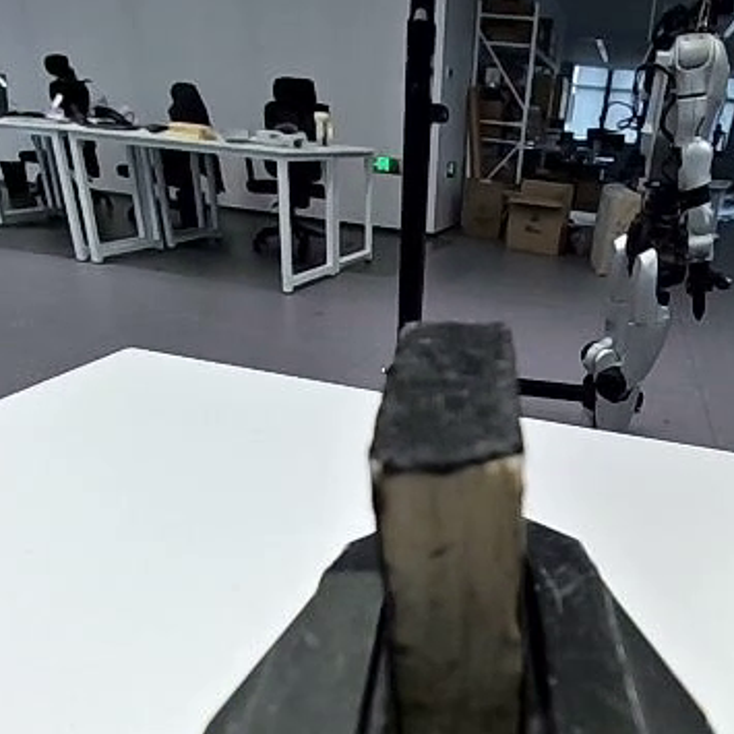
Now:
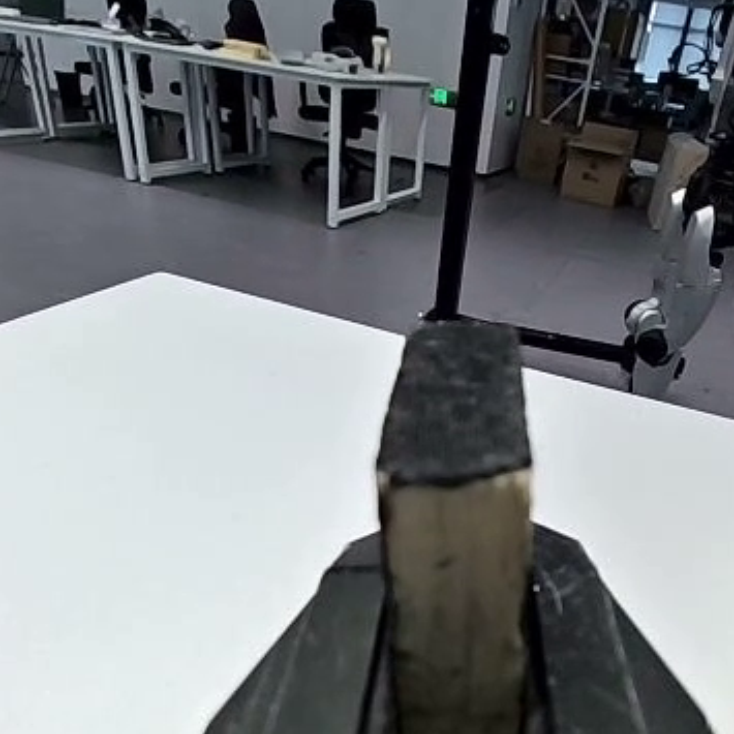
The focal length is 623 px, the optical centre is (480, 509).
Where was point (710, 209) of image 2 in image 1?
[652, 252]
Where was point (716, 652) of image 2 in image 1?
[733, 683]
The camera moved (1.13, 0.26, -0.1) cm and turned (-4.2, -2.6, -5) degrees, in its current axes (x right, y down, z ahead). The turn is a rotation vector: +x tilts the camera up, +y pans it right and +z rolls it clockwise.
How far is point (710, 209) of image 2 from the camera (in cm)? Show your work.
In image 1: (652, 252)
Lens distortion: small
Without the rotation = (652, 252) rotated by (4.2, 2.6, 5) degrees = (714, 211)
Parallax in x = 714 - 710 = 4 px, too small to triangulate
Depth by eye ≈ 137.8 cm
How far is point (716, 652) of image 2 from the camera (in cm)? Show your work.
In image 1: (733, 683)
Lens distortion: small
Without the rotation = (733, 683) rotated by (4.2, 2.6, 5) degrees = (747, 660)
Parallax in x = 747 - 716 = 31 px
Pixels from centre = 747 - 480 = 267 px
Depth = (focal length * move right - pixels from centre * move ahead) / parallax = (623 * 1.13 - 267 * (-0.1)) / 31 = (703.99 - (-26.7)) / 31 = 730.69 / 31 = 23.6 cm
